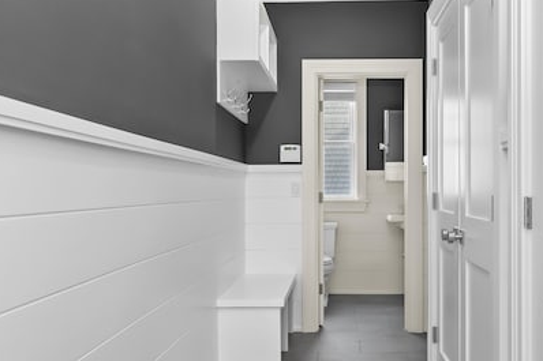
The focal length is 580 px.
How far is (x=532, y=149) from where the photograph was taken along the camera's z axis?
5.14 feet

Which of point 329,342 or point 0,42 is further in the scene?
point 329,342

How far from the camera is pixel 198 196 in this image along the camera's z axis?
2.89 metres

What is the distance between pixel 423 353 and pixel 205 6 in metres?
2.54

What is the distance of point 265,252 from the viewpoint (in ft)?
14.4

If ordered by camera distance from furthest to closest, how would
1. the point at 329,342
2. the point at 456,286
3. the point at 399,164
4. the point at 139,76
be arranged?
the point at 399,164
the point at 329,342
the point at 456,286
the point at 139,76

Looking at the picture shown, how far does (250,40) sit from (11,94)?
7.75 ft

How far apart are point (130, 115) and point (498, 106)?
1247mm

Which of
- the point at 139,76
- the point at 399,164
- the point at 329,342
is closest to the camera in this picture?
the point at 139,76

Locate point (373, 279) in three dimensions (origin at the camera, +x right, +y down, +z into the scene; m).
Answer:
(1.04, 1.01, 5.79)

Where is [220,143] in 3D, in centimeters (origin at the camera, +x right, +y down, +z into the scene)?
(-31, -23, 363)

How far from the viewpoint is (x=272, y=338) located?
133 inches

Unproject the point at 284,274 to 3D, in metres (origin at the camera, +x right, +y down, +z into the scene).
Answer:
(0.10, 0.70, 4.29)

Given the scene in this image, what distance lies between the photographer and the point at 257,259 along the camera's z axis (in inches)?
173

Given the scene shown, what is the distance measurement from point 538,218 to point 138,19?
1512 mm

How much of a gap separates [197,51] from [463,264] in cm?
172

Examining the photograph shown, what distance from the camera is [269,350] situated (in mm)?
3389

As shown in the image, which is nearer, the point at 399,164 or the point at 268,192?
the point at 268,192

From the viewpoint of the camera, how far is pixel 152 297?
2.16 m

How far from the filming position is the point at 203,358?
119 inches

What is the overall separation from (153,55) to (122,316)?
1.03 meters

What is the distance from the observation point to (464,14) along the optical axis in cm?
238

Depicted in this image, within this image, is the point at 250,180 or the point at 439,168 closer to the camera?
the point at 439,168
